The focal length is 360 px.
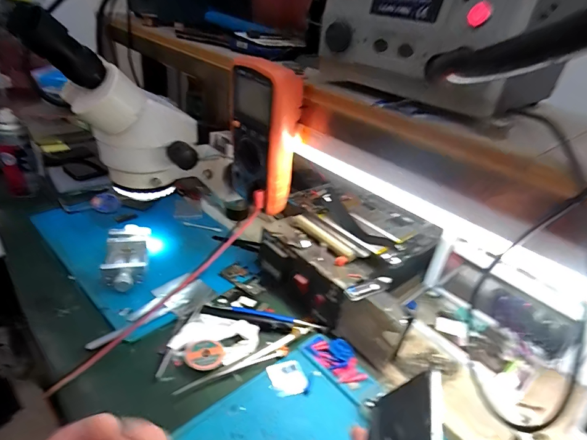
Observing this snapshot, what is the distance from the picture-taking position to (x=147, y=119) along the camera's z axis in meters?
0.43

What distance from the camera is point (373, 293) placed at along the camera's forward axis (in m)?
0.43

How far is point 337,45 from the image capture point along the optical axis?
0.38 m

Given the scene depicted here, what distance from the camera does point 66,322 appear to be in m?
0.46

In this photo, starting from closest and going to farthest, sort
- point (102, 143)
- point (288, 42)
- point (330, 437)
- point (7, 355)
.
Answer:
point (330, 437) < point (102, 143) < point (288, 42) < point (7, 355)

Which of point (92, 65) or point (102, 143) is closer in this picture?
point (92, 65)

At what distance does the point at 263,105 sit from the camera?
15.94 inches

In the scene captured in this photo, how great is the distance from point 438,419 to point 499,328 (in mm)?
333

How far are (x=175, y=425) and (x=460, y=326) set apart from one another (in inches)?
15.87

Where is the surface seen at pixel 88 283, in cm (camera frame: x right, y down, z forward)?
(-29.4, 9.2, 51.8)

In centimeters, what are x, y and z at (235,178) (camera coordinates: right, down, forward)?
(-8.0, -5.8, 50.2)

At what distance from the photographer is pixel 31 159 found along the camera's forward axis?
65.4cm

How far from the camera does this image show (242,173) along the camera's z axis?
1.596 ft

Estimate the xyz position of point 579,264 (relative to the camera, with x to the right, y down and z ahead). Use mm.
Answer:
(204, 31, 257)

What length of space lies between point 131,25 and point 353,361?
72.9cm

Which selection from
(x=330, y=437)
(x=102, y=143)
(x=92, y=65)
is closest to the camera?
(x=330, y=437)

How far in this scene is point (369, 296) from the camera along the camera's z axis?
428 mm

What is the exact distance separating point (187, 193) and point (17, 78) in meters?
0.65

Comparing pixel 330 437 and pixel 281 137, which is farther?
pixel 281 137

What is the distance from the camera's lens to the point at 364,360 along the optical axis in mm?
455

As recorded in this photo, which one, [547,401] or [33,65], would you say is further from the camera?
[33,65]

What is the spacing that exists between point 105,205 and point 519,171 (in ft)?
2.16

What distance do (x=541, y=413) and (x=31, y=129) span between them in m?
1.13
